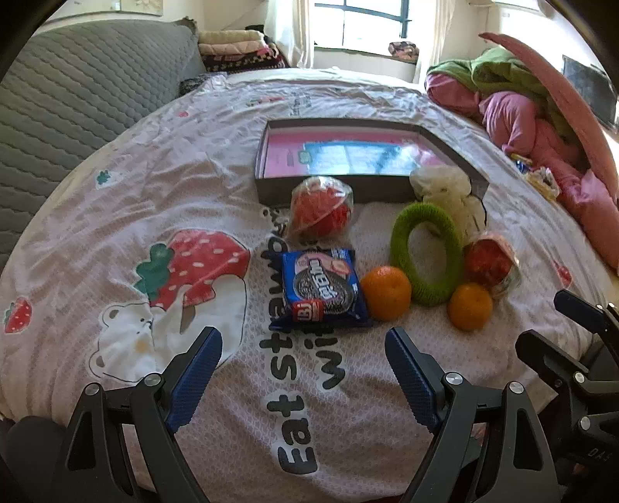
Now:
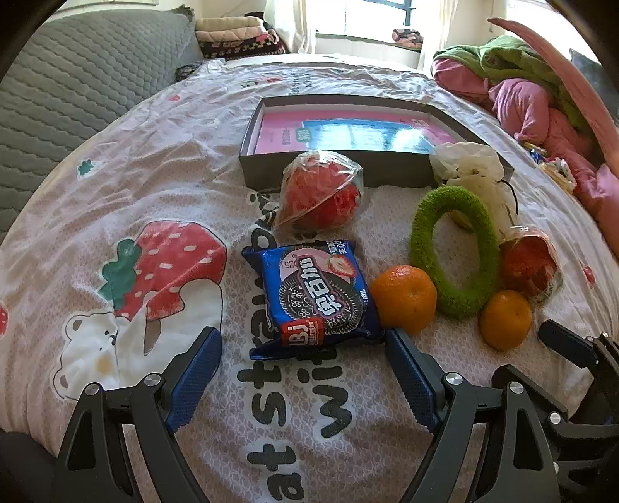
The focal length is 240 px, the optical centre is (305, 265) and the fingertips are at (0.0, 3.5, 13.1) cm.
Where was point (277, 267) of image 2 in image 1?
[293, 265]
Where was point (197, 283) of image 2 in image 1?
[225, 278]
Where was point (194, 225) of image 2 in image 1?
[219, 233]
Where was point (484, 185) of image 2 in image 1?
[452, 200]
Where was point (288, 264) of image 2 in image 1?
[301, 263]
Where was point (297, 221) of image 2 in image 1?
[303, 232]
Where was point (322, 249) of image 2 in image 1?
[326, 254]
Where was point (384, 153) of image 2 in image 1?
[371, 176]
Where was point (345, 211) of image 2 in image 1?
[339, 224]
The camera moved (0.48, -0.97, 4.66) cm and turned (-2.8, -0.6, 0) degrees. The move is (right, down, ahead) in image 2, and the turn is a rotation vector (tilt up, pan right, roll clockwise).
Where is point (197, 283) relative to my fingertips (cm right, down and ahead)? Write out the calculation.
Same point in image 1: (225, 278)
Lens distortion: too large to triangulate
Depth: about 13.3 cm
Right of the camera: about -6.5 cm
Down from the camera: about 1.1 cm
From the fingertips = (right, down, depth) - fingertips = (-6.5, 1.1, 13.3) - (0.0, 3.5, 13.1) = (-6.5, -2.4, 0.2) cm
Between the fingers? no
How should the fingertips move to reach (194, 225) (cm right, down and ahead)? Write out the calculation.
Same point in image 1: (219, 233)
Lens distortion: too large to triangulate
Depth: about 15.4 cm
Right of the camera: about -7.9 cm
Down from the camera: about -2.8 cm
From the fingertips = (right, down, depth) - fingertips = (-7.9, -2.8, 15.4) - (0.0, 3.5, 13.1) = (-7.9, -6.3, 2.3) cm
Between the fingers? no
